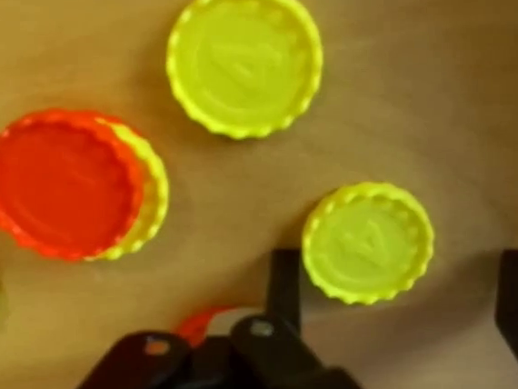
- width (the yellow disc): 3.2 cm
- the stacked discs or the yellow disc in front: The stacked discs
